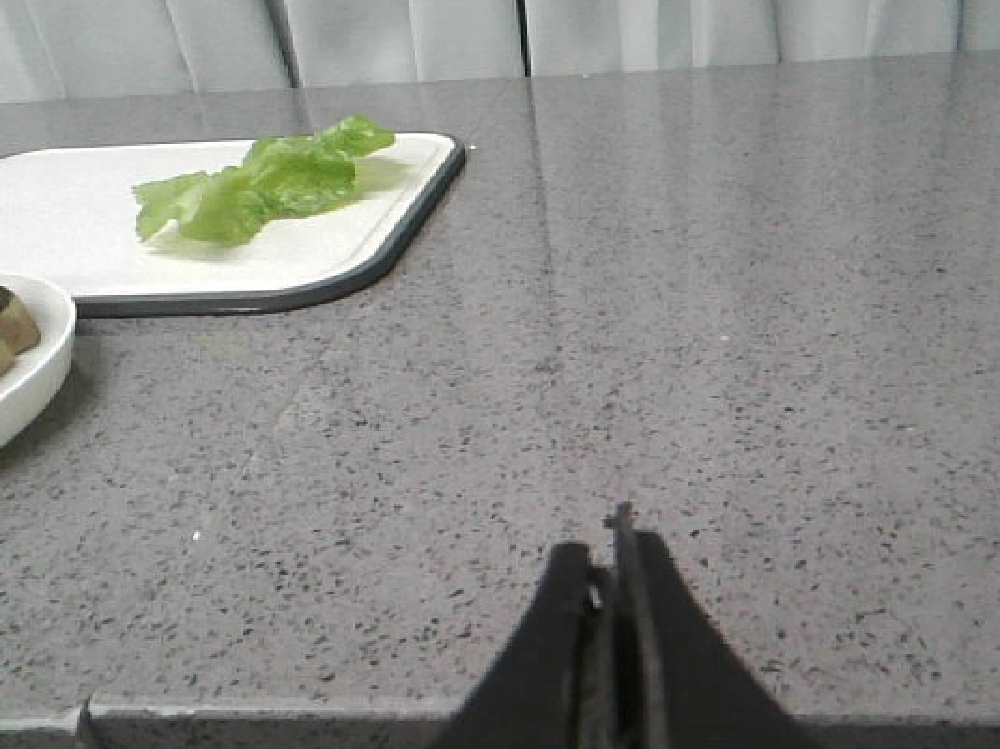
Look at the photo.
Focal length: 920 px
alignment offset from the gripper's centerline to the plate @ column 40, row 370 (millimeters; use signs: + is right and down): (-180, 37)
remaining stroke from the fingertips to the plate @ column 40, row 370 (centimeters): 17.7
